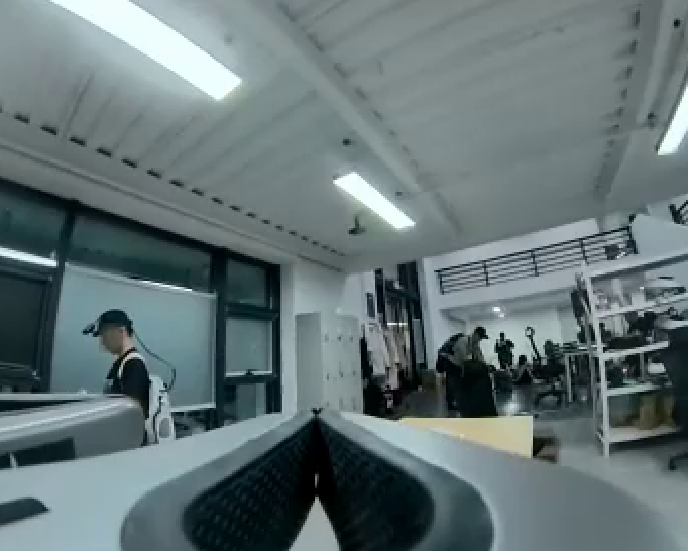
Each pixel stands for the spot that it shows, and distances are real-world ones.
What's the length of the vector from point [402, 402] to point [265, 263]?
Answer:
3.630 m
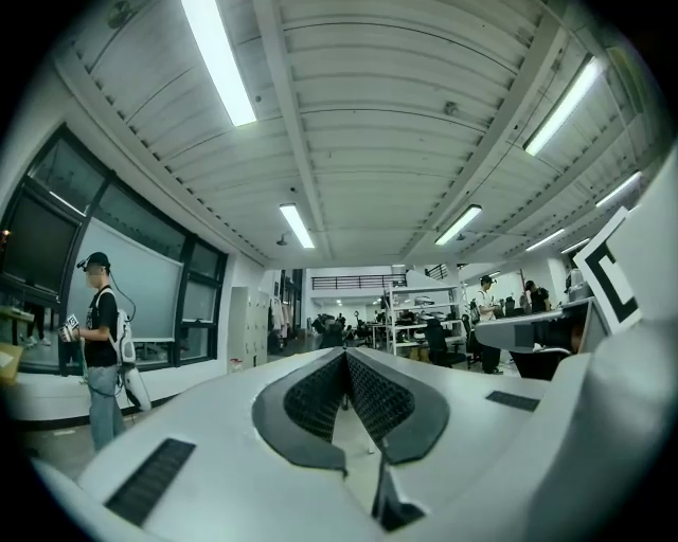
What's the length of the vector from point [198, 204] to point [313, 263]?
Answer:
2.808 m
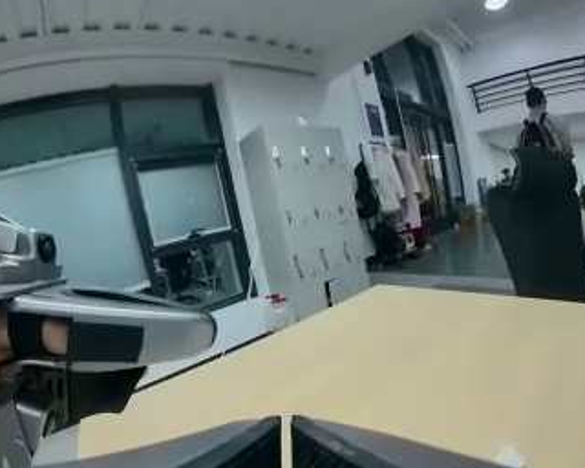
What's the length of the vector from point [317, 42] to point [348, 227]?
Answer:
1.971 m
